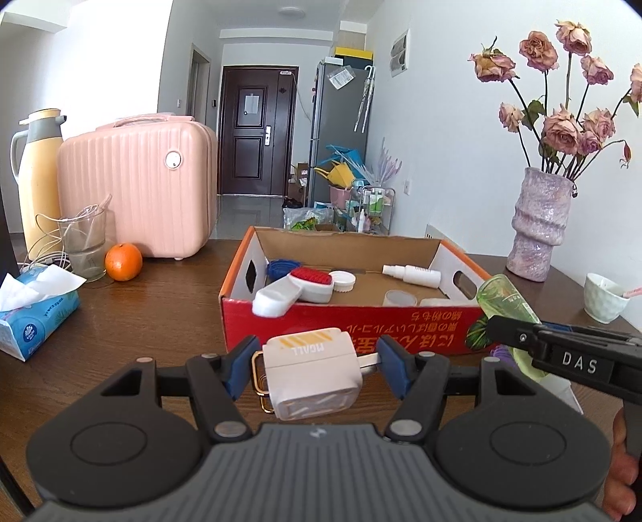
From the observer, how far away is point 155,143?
0.385 meters

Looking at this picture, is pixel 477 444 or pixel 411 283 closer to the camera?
pixel 477 444

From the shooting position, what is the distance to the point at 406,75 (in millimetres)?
1767

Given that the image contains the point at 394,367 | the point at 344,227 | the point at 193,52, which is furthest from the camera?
the point at 193,52

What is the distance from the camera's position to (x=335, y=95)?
2620mm

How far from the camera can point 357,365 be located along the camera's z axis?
0.414 feet

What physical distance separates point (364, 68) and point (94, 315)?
313.8 centimetres

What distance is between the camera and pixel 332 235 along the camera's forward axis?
479 mm

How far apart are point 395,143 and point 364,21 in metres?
2.098

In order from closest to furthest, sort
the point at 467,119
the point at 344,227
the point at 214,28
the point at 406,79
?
the point at 467,119 → the point at 406,79 → the point at 344,227 → the point at 214,28

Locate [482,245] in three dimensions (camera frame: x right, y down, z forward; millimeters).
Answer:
(649, -87, 1072)

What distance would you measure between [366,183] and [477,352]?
6.948 ft

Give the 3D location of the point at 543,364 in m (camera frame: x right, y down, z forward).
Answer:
(0.127, 0.055, 0.129)

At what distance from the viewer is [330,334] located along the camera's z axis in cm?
13.6

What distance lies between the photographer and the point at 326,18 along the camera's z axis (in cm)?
286.7

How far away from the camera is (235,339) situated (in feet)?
0.907

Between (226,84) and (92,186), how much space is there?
4.495 metres

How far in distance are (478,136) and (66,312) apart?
1.401 metres

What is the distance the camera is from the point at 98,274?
0.393m

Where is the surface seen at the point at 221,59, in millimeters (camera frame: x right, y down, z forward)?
(-1496, -3177, 3605)

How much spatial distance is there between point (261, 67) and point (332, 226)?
10.304 ft

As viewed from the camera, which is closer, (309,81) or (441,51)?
(441,51)
